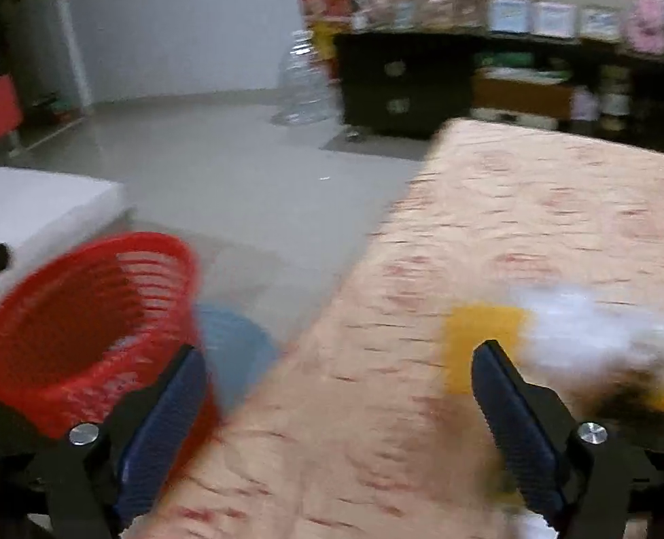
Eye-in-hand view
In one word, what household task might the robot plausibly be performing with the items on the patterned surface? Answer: Tidying
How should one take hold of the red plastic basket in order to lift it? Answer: Grip it by its rim
what is distance of the spot at (348, 332) to the camera
Measure in inches. Return JSON. Answer: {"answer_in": 12.4}
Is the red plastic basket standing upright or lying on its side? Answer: Standing upright
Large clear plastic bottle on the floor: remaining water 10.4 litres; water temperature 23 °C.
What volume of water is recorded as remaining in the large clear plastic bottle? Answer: 10.4 litres
